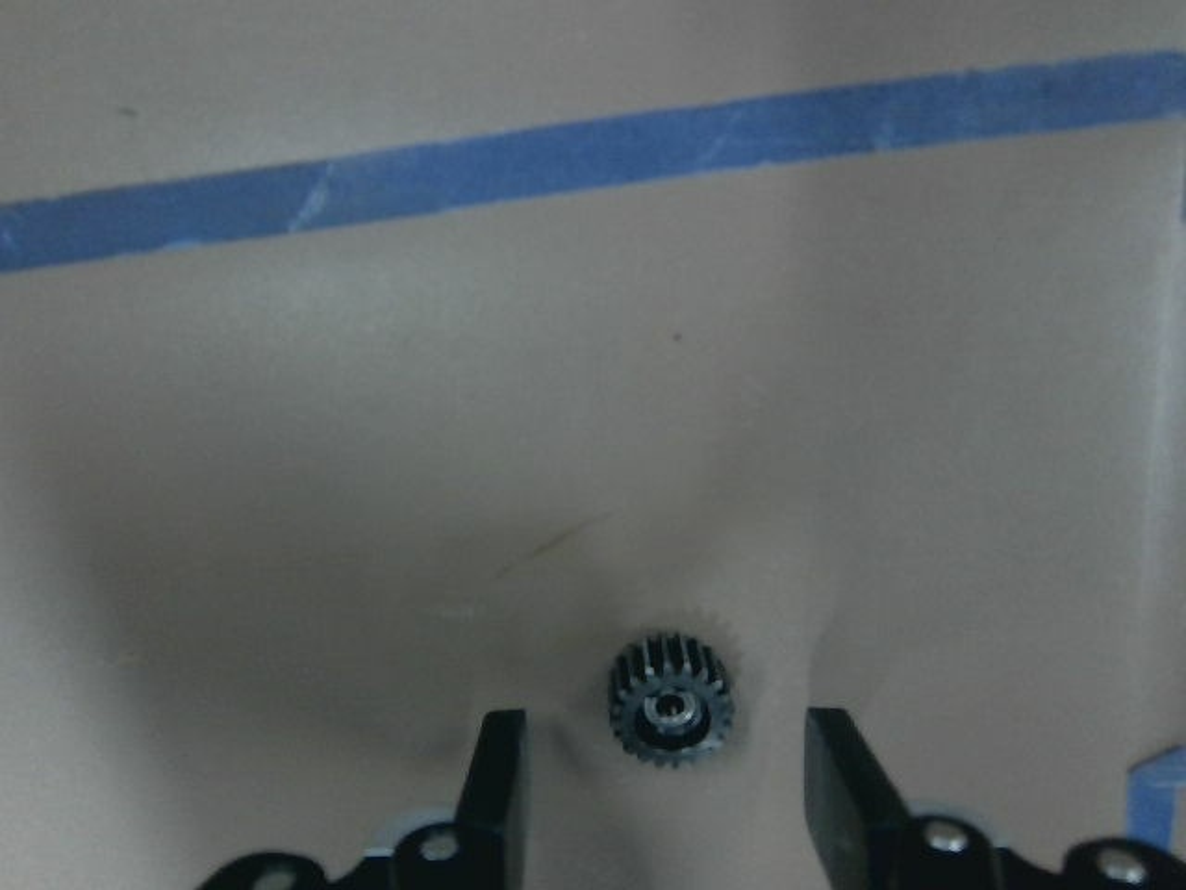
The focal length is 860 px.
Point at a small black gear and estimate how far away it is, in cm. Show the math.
Location: (669, 685)
Opposite edges: (653, 635), (684, 761)
Apparent size = √((684 - 653)² + (761 - 635)²) = 130 px
True size ≈ 2.4 cm
Distance = focal length · true size / apparent size = 860 · 2.4 / 130 = 15.9 cm
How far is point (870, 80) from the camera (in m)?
0.128
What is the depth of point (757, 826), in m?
0.170
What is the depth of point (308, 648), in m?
0.155
